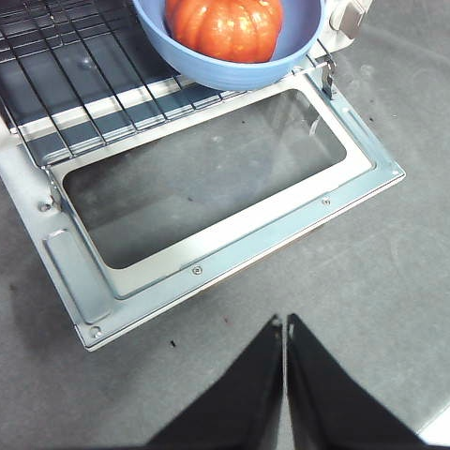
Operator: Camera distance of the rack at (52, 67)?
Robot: 0.350 metres.
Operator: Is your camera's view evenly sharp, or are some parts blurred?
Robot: Most of the view is fairly sharp, but the dark gripper fingers at the bottom are blurred.
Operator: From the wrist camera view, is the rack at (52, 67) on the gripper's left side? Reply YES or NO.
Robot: YES.
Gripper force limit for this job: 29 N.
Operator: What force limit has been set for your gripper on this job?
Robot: The gripper force limit is 29 N.
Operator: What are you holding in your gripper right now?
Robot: Nothing; my gripper looks empty and isn't holding anything.
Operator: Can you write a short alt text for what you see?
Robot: A robot gripper faces the open glass door of a small oven, with a red-orange pumpkin-shaped object in a blue bowl on its wire rack.
